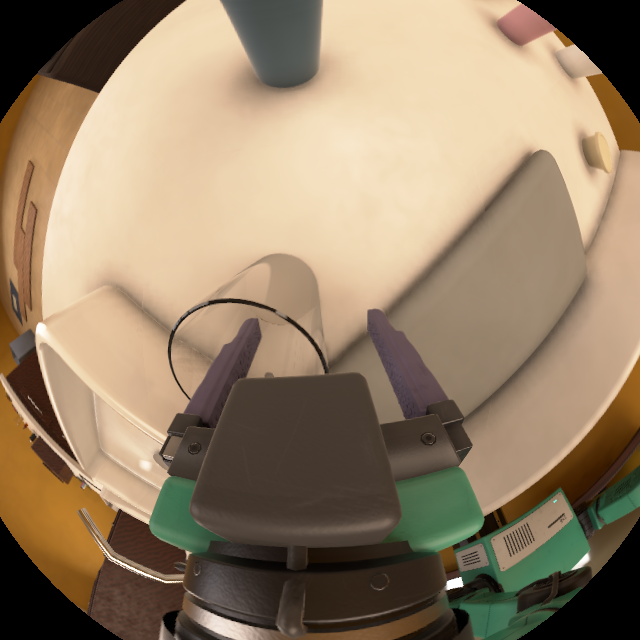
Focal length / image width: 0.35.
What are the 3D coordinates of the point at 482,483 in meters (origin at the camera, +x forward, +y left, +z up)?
(0.183, -0.209, -0.210)

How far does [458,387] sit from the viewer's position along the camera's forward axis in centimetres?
22.9

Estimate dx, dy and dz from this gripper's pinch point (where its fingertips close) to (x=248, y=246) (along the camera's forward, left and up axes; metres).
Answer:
(0.024, 0.060, 0.070)

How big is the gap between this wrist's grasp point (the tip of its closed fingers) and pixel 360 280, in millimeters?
71

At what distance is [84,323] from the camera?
13.4cm

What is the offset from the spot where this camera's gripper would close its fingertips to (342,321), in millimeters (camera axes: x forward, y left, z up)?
(58, -28, 1)

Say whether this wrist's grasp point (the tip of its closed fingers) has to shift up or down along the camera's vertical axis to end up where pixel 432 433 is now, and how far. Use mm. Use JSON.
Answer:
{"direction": "down", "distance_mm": 29}

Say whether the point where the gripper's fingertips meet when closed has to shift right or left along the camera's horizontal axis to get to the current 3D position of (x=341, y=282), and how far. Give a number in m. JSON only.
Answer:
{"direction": "right", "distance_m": 0.025}

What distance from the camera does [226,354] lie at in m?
0.119

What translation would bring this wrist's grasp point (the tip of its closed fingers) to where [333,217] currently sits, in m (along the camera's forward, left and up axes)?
(0.015, -0.017, 0.092)

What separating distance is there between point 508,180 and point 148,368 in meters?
0.429

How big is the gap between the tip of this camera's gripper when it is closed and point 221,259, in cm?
11.0

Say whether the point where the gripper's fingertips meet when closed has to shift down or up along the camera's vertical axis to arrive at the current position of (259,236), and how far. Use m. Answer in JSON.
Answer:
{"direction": "up", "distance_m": 0.078}

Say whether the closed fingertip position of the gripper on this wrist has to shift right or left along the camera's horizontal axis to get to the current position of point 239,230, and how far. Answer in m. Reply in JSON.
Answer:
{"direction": "left", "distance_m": 0.068}

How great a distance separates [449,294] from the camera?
17.9 centimetres

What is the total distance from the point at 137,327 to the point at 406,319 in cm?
27.5

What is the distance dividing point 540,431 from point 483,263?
226mm

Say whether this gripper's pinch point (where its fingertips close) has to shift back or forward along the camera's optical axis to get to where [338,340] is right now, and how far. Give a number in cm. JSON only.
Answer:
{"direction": "forward", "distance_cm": 6.7}

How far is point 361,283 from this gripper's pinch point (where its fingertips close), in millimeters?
71

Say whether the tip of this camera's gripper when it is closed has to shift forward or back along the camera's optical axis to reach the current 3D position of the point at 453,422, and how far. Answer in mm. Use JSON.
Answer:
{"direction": "back", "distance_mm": 104}
